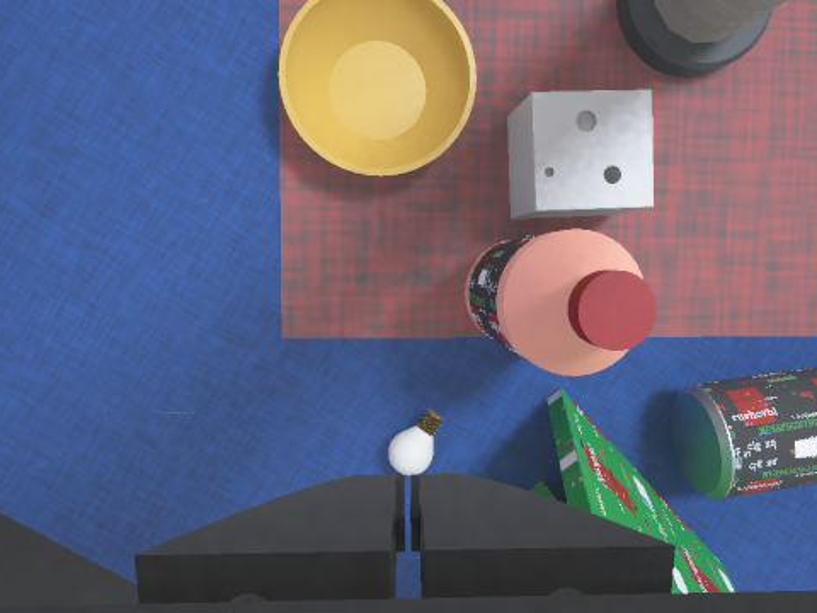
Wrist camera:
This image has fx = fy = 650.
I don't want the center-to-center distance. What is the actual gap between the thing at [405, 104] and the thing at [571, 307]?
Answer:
Around 6.0 cm.
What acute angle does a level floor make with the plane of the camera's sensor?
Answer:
Around 5°.
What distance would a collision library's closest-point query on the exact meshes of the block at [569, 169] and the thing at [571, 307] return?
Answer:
Around 1.2 cm.
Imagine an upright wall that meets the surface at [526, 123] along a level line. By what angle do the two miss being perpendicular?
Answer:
Around 88°.
